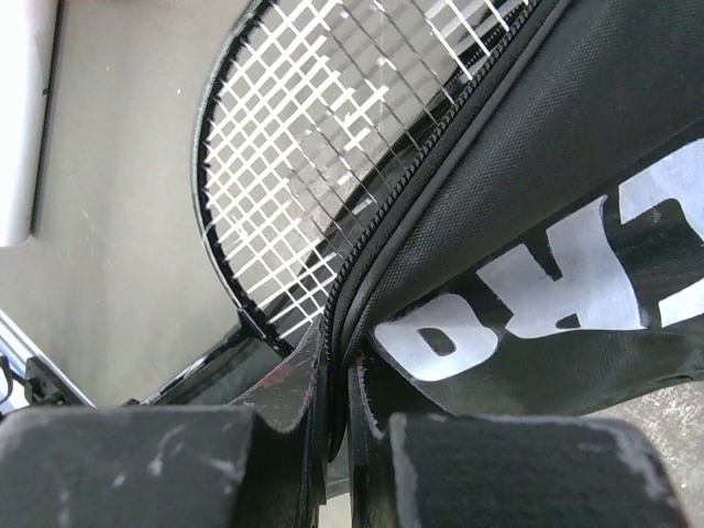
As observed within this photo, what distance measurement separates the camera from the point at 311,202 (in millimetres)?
312

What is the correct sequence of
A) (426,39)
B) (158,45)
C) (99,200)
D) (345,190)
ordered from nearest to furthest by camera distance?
(426,39) → (345,190) → (158,45) → (99,200)

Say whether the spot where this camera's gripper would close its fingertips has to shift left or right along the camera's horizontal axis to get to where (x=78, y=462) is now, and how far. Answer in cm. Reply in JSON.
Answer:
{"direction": "left", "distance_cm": 1.6}

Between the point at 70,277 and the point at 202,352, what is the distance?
228mm

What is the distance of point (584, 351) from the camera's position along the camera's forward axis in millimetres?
219

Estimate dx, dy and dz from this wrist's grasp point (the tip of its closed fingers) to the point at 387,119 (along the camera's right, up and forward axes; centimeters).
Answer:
(2.7, 11.5, 12.7)

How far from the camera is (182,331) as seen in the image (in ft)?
1.317

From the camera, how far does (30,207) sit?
509mm

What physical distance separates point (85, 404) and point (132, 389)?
4.50 inches

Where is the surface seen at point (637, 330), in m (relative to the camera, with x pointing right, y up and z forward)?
(0.141, -0.031, 0.211)

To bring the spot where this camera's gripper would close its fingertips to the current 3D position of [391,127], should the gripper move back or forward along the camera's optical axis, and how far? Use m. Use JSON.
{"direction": "forward", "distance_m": 0.127}

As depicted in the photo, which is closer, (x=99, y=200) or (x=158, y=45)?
(x=158, y=45)

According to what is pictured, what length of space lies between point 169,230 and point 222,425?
390 millimetres

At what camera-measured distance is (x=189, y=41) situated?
342mm

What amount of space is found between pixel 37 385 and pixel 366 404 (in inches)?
25.41

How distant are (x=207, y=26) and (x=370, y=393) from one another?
343 millimetres

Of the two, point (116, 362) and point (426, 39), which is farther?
point (116, 362)

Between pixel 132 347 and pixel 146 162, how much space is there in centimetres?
19.3

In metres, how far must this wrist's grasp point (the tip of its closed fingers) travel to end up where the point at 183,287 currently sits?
0.285

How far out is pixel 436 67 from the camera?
25.4cm

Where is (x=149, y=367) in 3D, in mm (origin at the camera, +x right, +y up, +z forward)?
(-207, -103, 438)

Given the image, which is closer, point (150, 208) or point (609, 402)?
point (609, 402)

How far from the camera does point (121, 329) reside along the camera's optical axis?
45.4cm

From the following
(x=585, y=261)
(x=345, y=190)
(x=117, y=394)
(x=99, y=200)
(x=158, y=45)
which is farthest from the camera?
(x=117, y=394)

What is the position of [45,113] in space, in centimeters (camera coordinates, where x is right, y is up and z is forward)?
(-33.9, 17.0, 47.1)

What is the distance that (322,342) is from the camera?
11.4cm

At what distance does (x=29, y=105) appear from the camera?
43.9 cm
